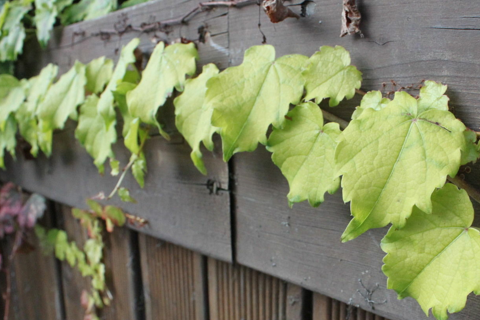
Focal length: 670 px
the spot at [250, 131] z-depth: 41.7 cm.
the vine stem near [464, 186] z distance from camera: 37.0 cm.
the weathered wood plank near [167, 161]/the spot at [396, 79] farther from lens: The weathered wood plank near [167, 161].
